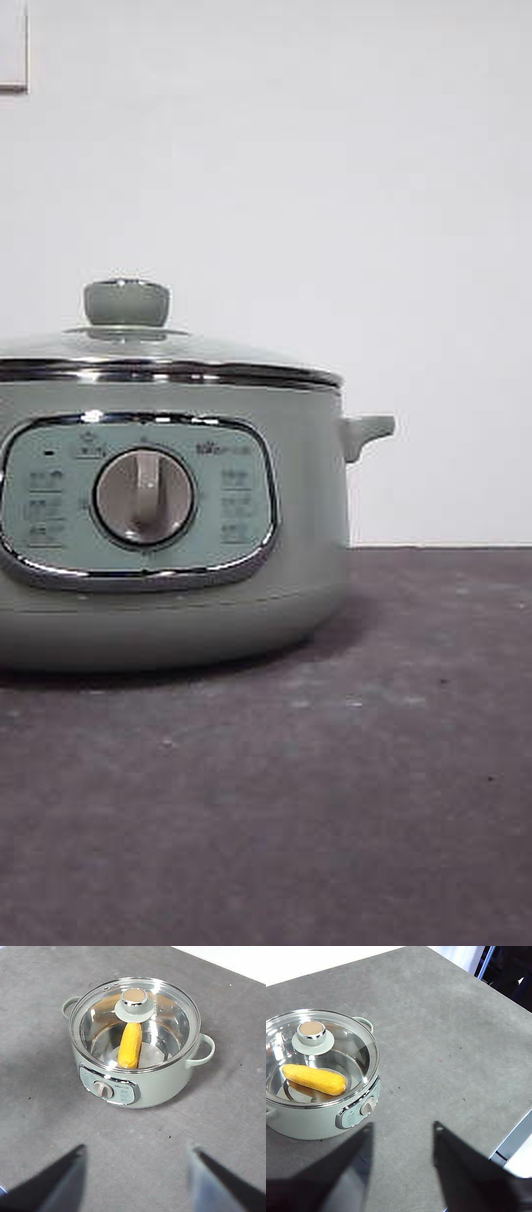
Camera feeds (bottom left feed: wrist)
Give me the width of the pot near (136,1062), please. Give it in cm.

24 cm

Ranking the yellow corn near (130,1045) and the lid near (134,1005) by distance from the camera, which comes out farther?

the yellow corn

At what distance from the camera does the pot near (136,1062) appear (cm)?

56 cm

